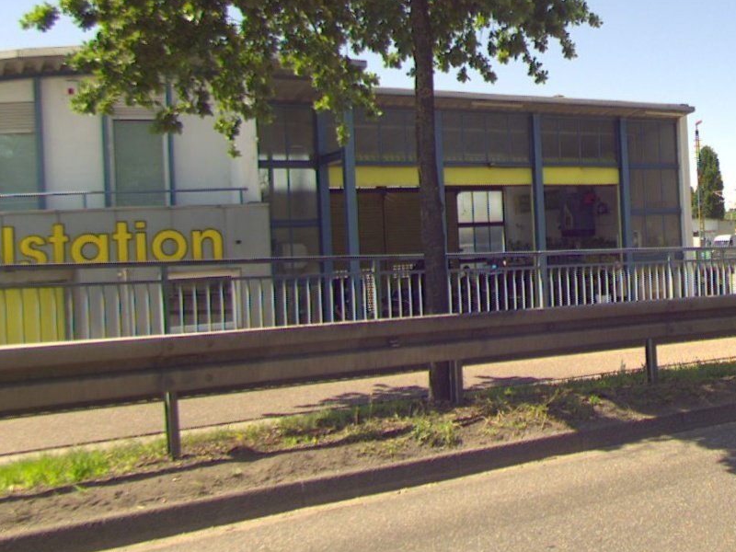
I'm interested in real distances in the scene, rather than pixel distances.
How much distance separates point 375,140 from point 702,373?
15846 mm

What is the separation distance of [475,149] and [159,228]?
913 cm

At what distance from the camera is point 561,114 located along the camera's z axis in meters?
25.0

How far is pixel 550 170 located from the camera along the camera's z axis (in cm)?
2501

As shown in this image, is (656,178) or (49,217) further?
(656,178)

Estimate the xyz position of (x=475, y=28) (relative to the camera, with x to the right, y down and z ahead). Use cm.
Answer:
(103, -227, 861)

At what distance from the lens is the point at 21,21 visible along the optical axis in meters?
6.54

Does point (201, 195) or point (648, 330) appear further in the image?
point (201, 195)

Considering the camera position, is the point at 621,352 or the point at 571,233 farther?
the point at 571,233

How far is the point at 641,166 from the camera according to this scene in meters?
26.3

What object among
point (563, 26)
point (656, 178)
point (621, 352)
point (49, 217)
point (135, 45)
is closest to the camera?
point (135, 45)

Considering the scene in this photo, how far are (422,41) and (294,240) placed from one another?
14046 mm

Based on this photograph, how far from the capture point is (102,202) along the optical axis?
63.2 ft

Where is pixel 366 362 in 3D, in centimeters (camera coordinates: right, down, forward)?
(1, 53, 594)

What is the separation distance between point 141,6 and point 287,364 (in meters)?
3.10

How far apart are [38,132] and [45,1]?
43.4 feet

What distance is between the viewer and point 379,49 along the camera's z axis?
7.19 meters

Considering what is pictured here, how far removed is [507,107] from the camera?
2433 cm

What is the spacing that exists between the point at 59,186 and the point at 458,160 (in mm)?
9482

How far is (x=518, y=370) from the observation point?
30.8ft

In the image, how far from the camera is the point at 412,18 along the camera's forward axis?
329 inches

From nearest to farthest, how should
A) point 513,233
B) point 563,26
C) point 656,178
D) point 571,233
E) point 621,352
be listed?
point 563,26 < point 621,352 < point 656,178 < point 571,233 < point 513,233

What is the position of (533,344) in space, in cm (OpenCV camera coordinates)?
(120, 49, 656)
